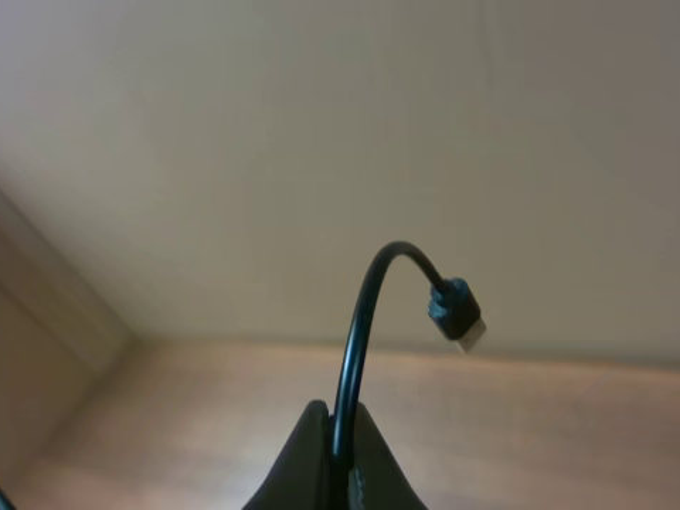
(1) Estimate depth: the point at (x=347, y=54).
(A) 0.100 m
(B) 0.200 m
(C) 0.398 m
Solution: C
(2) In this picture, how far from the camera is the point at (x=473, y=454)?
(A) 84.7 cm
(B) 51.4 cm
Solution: B
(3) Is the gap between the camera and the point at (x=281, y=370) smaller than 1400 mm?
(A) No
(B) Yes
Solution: B
